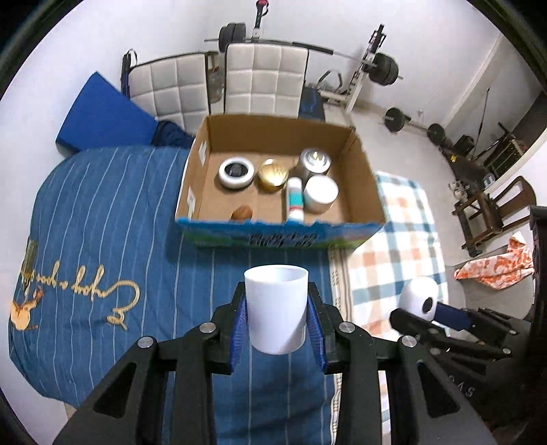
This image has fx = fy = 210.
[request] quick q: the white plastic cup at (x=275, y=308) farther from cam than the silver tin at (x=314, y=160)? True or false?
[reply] False
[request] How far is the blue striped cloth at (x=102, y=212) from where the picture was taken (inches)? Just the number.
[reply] 14
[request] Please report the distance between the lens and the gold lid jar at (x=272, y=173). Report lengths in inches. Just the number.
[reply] 16
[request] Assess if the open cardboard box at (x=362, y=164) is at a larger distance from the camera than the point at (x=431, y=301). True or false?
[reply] True
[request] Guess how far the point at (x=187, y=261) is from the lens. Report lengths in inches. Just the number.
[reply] 14
